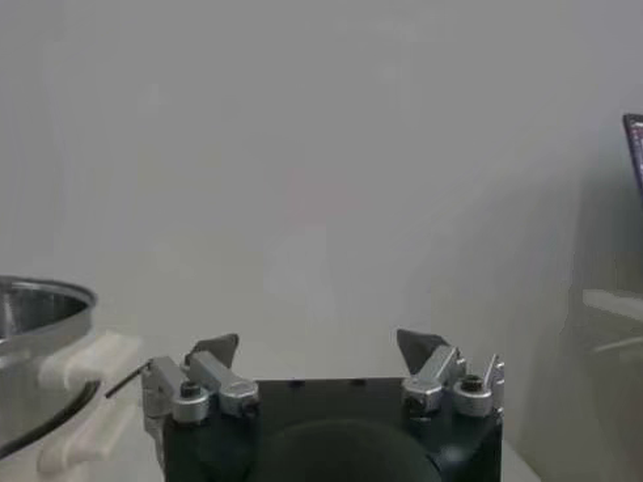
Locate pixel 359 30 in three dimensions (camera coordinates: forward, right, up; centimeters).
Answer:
(59.3, 5.1, 28.6)

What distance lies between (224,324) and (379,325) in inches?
8.96

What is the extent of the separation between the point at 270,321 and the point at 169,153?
278 mm

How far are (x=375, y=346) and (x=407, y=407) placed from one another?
494 mm

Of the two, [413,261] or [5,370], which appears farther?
[413,261]

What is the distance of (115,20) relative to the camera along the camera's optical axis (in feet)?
1.909

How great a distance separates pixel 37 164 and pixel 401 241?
1.721ft

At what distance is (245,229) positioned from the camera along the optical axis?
2.009 feet

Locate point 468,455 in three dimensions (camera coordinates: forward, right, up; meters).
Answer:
(0.132, 0.045, -0.066)

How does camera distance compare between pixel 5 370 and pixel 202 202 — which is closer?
pixel 5 370

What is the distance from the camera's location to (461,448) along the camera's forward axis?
0.134m

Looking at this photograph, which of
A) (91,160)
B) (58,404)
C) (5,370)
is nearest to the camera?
(5,370)

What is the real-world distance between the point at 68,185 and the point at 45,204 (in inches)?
1.75

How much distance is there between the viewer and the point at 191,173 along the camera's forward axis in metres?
0.600

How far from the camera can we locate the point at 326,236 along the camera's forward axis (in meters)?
0.624

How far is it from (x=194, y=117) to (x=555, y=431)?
2.320 ft

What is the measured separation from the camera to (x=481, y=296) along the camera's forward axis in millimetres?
635

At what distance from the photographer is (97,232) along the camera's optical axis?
600mm

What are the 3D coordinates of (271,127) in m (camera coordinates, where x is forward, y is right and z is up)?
(0.608, -0.071, 0.159)

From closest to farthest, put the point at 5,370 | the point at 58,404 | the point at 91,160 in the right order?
the point at 5,370, the point at 58,404, the point at 91,160

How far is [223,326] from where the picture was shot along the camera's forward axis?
62.4cm

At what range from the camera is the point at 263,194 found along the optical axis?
61.2cm
